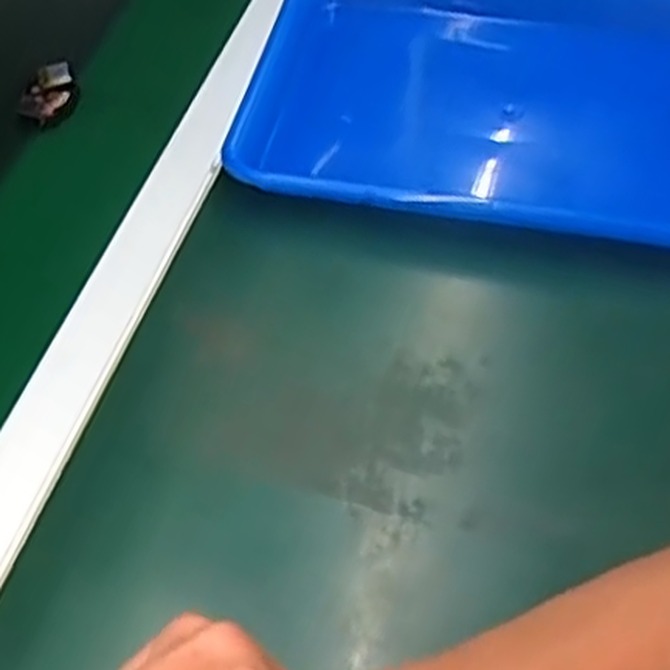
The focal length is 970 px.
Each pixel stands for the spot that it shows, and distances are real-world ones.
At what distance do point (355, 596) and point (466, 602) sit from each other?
0.159 ft

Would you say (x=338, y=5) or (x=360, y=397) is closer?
(x=360, y=397)

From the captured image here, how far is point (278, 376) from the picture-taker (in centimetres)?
51.5

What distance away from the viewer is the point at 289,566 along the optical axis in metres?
0.454

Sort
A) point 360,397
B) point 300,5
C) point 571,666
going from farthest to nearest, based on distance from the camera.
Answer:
point 300,5 → point 360,397 → point 571,666

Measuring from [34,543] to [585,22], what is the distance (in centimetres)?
52.2

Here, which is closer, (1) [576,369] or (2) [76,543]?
(2) [76,543]

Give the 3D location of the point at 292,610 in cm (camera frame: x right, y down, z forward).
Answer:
(-2.0, 12.8, 44.8)

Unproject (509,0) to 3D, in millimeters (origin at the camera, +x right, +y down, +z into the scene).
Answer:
(122, -238, 712)

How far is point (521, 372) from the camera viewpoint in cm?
51.5

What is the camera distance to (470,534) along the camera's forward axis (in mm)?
452

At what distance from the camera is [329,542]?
1.492ft

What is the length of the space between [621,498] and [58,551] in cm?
26.5

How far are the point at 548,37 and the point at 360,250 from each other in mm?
252

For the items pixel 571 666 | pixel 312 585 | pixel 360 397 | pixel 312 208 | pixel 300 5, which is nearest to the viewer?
pixel 571 666

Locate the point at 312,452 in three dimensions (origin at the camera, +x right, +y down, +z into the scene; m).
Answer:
(-0.012, 0.058, 0.476)

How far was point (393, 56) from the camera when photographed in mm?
758

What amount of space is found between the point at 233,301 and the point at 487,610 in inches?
8.71

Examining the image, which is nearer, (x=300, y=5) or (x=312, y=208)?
(x=312, y=208)

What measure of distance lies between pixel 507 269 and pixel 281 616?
256 mm

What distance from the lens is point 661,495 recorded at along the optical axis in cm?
45.5

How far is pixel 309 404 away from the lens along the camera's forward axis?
0.501 meters

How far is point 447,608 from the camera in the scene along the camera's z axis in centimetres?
43.6
